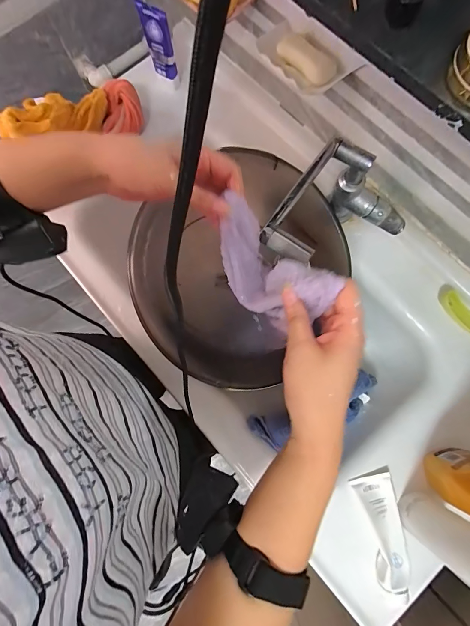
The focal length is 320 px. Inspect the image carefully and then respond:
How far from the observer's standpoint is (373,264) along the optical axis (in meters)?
0.585

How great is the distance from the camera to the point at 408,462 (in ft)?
1.646

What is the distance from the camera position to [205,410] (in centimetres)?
50.9

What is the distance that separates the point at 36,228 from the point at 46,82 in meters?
0.664

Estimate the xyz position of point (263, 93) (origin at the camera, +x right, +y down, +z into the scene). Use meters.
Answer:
(0.058, -0.439, 0.640)

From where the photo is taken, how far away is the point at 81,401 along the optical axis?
27.3cm

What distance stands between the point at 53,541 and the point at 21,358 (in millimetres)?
120

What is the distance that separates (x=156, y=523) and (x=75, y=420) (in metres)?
0.150

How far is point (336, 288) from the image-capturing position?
0.798 ft

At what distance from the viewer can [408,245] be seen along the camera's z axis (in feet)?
1.808

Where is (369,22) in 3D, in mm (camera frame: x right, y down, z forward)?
(132, -286, 314)

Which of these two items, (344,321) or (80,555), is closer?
(80,555)

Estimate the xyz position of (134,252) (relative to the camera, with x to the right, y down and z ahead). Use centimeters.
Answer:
(-15.0, -9.0, 47.8)

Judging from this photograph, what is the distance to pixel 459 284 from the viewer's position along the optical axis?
20.82 inches

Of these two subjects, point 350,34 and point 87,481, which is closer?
point 87,481

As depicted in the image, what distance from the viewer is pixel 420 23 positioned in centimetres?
30.4

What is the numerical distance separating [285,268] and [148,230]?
265 mm

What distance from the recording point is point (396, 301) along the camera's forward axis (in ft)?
1.916

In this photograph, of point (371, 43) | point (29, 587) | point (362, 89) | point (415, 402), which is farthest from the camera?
point (415, 402)

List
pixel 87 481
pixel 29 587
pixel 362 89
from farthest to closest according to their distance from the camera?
pixel 362 89, pixel 87 481, pixel 29 587

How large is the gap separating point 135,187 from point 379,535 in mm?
546

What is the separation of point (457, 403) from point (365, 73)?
516mm
